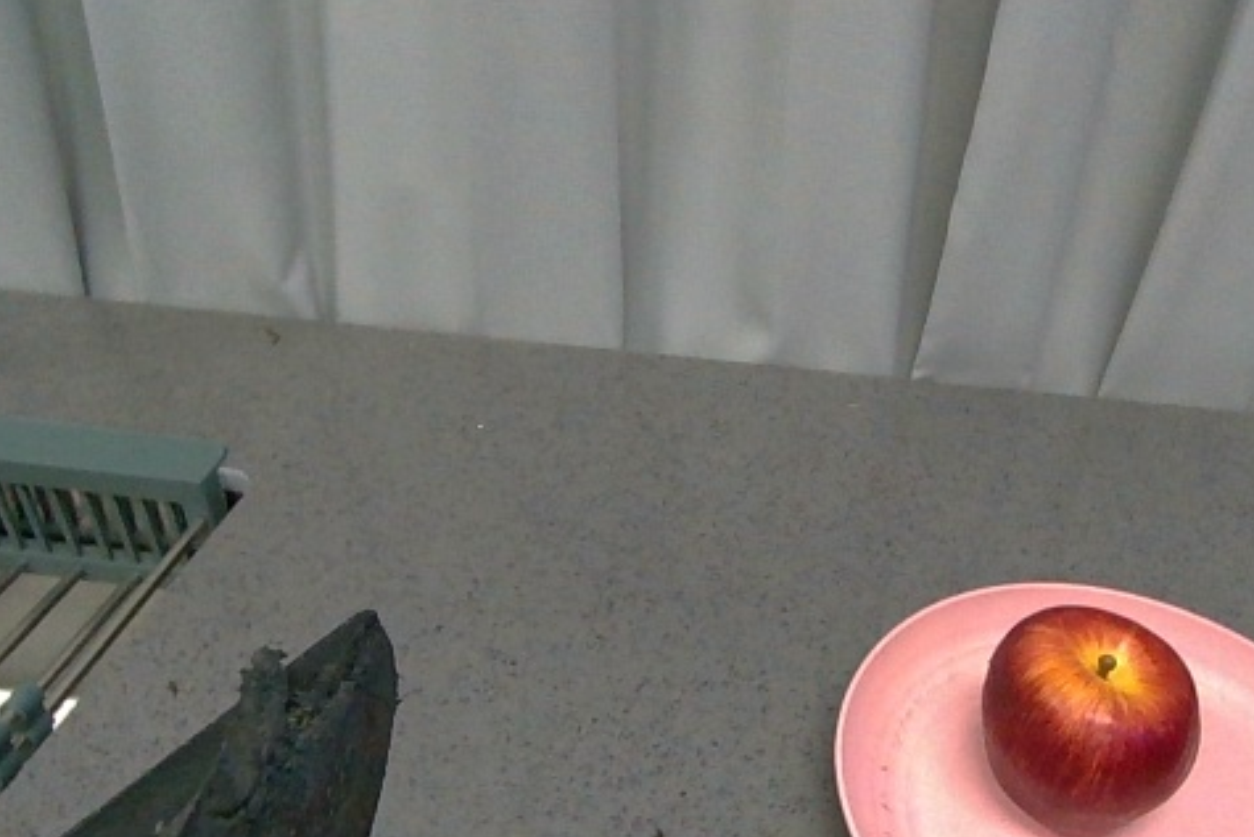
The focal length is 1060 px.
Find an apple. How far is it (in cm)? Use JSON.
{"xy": [1091, 708], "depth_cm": 37.6}
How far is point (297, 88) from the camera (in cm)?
67.5
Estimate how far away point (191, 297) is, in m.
0.754
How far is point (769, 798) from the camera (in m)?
0.426
